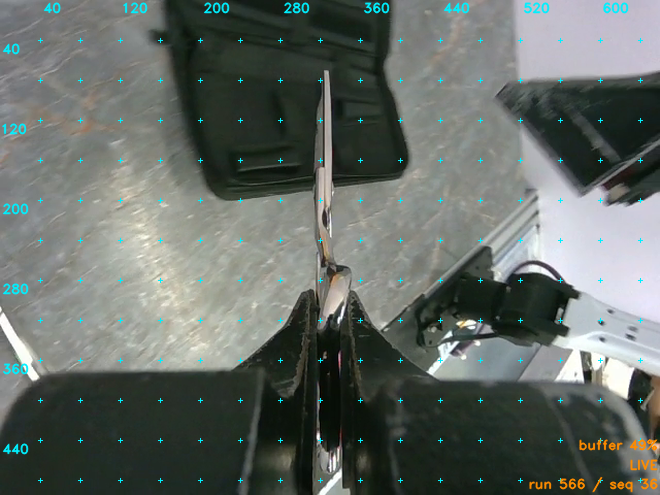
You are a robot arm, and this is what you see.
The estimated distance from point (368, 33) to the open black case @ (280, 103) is 5.3 inches.
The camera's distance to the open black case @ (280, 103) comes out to 12.6 inches.
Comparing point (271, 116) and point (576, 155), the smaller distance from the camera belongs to point (576, 155).
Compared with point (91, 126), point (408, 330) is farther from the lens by 10.7 inches.
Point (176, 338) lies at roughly 12.0 inches from the camera.
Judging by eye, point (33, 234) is 9.2 inches from the camera.
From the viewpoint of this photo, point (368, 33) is 15.1 inches away.
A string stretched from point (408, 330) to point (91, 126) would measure 16.0 inches.
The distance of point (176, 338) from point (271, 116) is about 7.3 inches.
